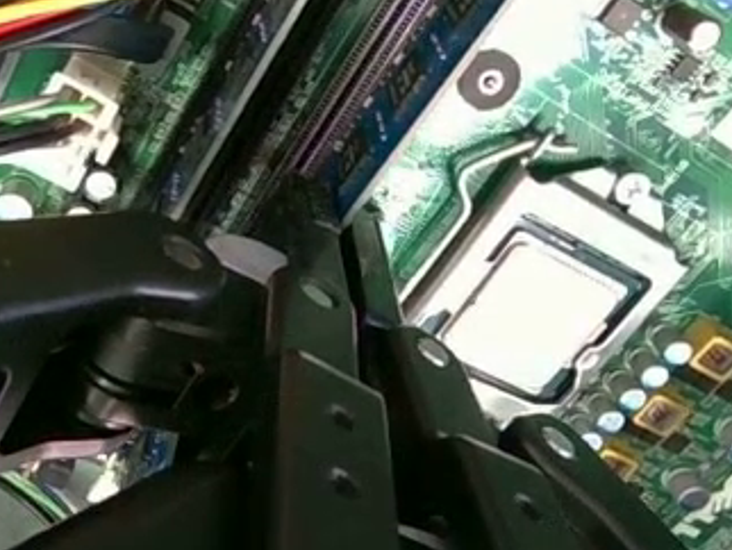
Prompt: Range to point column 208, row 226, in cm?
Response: 18.1 cm.

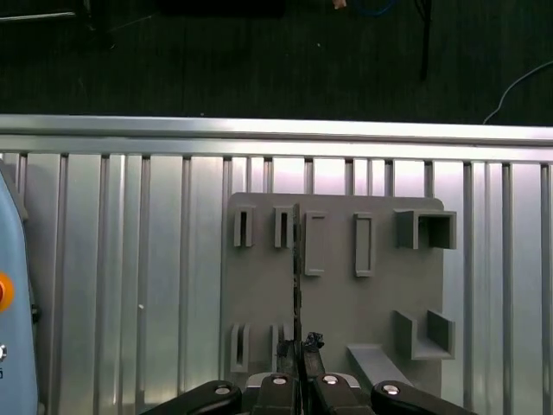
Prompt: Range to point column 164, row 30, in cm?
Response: 114.2 cm.

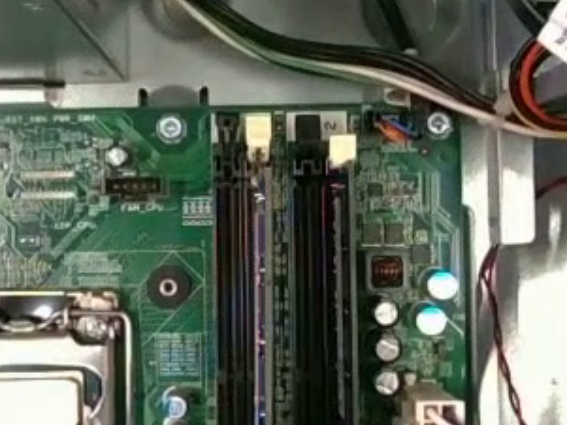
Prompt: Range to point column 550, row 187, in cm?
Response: 22.2 cm.

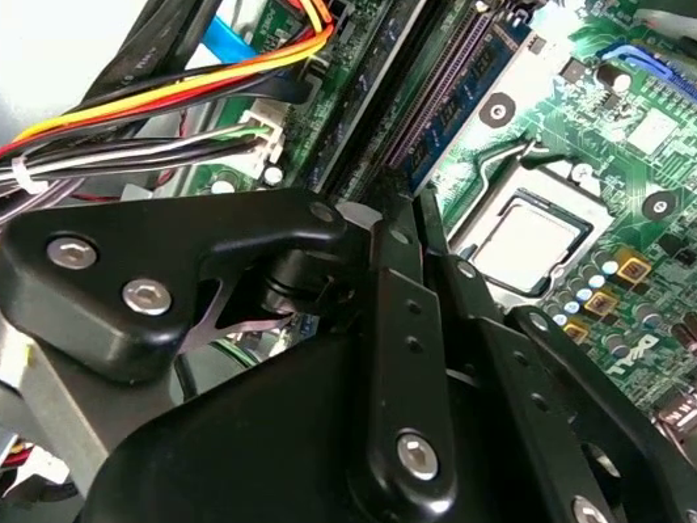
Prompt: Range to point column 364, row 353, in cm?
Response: 8.4 cm.

